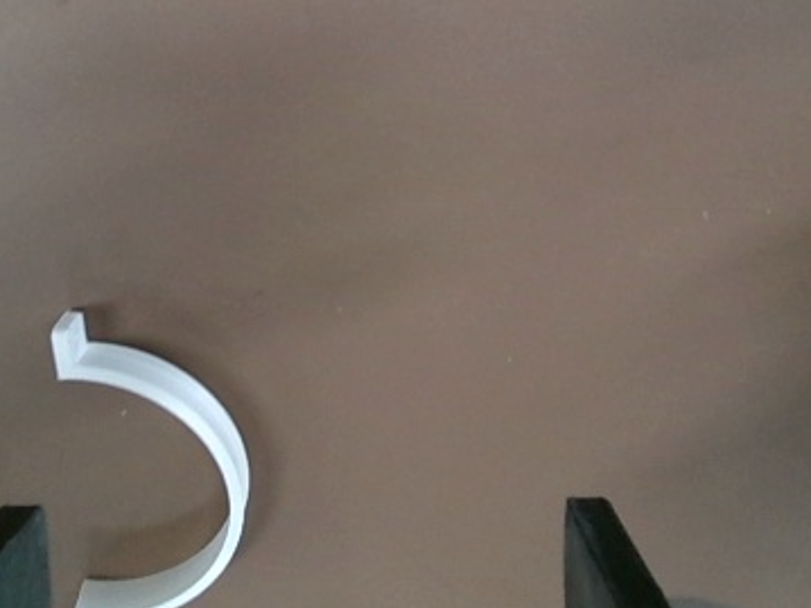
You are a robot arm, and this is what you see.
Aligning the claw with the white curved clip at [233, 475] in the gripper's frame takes 0.057 m to the left and 0.104 m down.
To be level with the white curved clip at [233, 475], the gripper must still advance 0.266 m.
